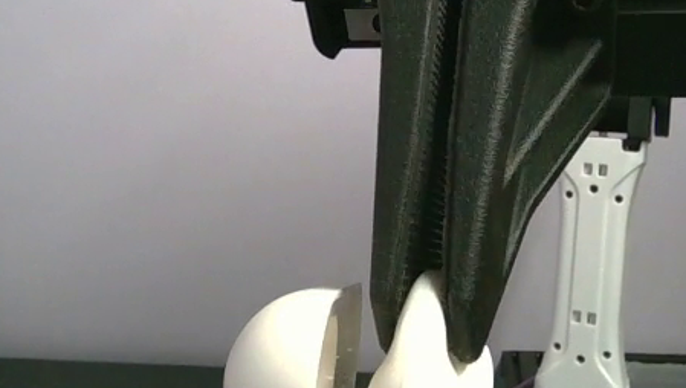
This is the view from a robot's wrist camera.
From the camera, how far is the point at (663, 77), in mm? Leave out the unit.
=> 132
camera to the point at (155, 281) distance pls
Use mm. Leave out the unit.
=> 890
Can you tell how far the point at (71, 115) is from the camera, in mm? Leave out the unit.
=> 847
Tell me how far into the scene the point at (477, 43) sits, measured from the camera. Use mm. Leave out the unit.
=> 90
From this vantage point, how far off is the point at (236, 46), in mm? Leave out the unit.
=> 786
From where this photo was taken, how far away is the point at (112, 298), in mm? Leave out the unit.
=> 908
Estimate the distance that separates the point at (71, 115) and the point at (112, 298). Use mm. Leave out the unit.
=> 242
